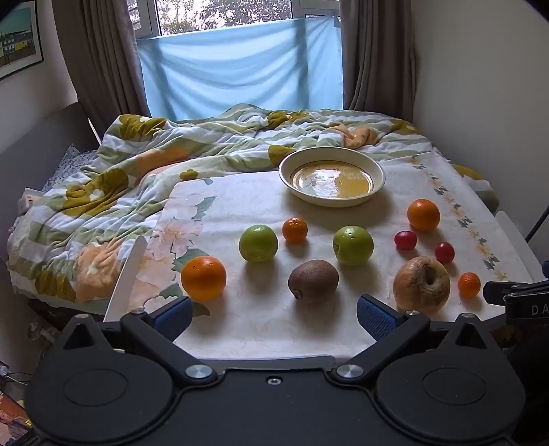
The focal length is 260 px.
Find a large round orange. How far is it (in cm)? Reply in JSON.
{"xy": [202, 274], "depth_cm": 29.1}
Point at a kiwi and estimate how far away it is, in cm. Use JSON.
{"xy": [315, 279], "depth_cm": 28.0}
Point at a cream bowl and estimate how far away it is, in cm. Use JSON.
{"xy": [298, 158], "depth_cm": 50.8}
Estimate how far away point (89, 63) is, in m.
0.957
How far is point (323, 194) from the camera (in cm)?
44.1
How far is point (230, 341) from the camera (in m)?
0.271
